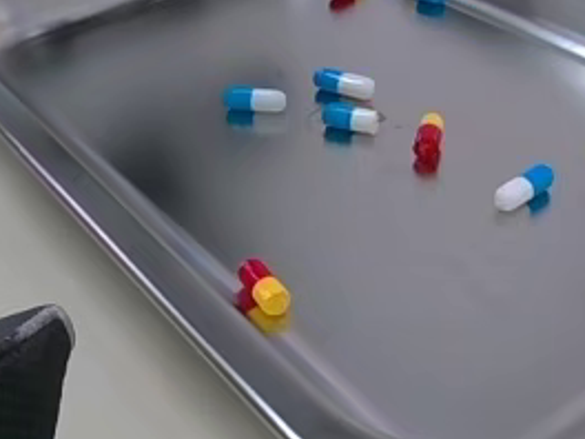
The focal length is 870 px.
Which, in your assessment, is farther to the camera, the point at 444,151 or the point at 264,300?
the point at 444,151

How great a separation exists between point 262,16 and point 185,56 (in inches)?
1.59

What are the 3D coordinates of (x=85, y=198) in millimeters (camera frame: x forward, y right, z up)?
(220, -53, 5)

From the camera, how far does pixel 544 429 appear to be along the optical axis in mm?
176

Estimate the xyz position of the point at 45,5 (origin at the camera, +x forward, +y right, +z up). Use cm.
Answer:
(35.1, -9.9, 8.4)

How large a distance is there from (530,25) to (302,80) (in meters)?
0.09

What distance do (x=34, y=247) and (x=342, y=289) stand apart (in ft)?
0.30

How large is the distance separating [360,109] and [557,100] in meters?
0.07

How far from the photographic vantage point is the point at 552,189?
0.24m

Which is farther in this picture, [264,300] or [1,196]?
[1,196]

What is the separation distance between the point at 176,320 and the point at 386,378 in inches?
1.94

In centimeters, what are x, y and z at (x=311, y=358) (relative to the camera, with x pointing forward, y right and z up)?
(19.9, 0.4, -3.2)

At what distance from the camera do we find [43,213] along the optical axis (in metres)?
0.26

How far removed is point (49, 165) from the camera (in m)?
0.23

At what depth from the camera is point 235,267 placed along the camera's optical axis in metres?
0.23

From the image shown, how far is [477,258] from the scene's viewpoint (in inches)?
8.79

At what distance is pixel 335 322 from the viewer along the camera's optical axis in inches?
8.21

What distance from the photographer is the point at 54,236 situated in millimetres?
249

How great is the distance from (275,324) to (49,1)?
0.670 feet

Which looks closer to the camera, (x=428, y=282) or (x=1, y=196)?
(x=428, y=282)

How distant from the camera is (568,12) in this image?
12.19 inches
